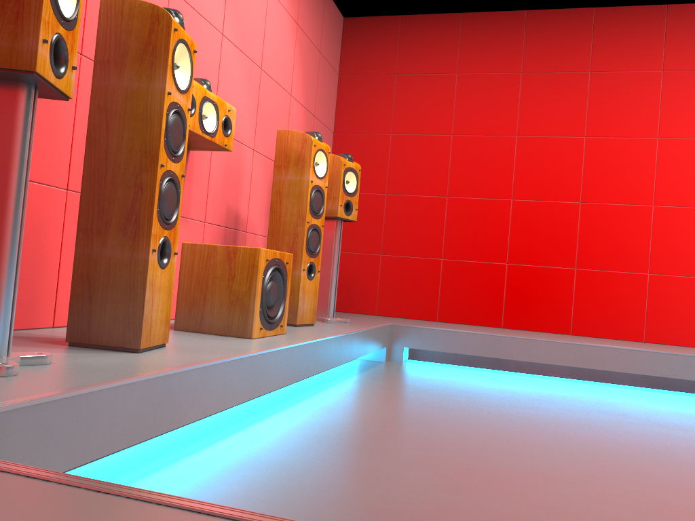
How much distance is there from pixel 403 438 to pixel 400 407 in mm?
517

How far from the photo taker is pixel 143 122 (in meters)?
1.75

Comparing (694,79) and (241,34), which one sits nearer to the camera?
(241,34)

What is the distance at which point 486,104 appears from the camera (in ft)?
15.6

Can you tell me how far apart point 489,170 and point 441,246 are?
0.70m

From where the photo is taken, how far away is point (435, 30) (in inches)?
193

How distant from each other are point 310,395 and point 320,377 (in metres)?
0.51

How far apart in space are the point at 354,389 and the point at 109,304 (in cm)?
141

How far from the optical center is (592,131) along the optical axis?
4.54m

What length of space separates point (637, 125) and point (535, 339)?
6.21ft

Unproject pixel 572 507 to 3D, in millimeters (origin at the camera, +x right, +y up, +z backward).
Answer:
(553, -608, -1478)

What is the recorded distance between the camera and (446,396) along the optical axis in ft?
9.44

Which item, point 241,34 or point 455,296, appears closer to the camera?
point 241,34

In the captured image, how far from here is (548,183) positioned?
181 inches

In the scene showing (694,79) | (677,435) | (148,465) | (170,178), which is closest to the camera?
(148,465)

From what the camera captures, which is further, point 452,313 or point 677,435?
point 452,313

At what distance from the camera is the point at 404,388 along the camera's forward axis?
118 inches

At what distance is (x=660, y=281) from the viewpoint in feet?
14.3

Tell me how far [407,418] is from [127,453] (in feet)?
3.57

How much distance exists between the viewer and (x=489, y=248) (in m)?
4.70

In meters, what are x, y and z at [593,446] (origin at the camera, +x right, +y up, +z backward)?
(0.87, -0.66, -2.13)

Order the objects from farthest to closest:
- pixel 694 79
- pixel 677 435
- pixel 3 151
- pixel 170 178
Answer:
pixel 694 79, pixel 677 435, pixel 170 178, pixel 3 151

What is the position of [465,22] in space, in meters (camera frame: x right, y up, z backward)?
(0.95, 1.92, -4.85)
